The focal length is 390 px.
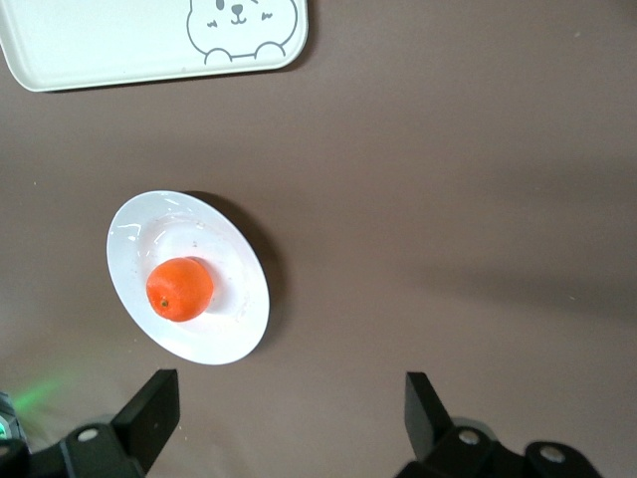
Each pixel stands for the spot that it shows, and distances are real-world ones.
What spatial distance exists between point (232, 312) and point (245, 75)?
268 millimetres

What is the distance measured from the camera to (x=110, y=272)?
1.589ft

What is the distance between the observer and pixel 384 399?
1.482ft

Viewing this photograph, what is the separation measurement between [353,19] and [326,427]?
1.526 feet

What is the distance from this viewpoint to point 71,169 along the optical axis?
0.494 metres

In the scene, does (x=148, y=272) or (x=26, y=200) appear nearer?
(x=148, y=272)

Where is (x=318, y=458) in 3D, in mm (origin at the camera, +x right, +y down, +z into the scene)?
(-4, 299, 525)

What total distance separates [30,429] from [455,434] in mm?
986

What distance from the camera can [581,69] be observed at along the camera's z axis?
0.284 meters

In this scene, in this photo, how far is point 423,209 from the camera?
14.16 inches

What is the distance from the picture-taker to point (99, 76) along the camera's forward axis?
0.425 m

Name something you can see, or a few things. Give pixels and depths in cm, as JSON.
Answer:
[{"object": "orange", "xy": [179, 289], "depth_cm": 42.1}, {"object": "plate", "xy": [234, 319], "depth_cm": 46.7}]

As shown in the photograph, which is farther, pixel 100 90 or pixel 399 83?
pixel 100 90

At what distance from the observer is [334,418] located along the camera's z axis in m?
0.488

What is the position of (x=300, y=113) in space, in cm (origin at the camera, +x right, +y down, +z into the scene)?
(-2.0, -12.2, 36.7)

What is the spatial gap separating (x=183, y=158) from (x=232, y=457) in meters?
0.455

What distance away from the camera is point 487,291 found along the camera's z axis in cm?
36.6

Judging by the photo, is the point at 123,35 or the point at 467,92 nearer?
the point at 467,92
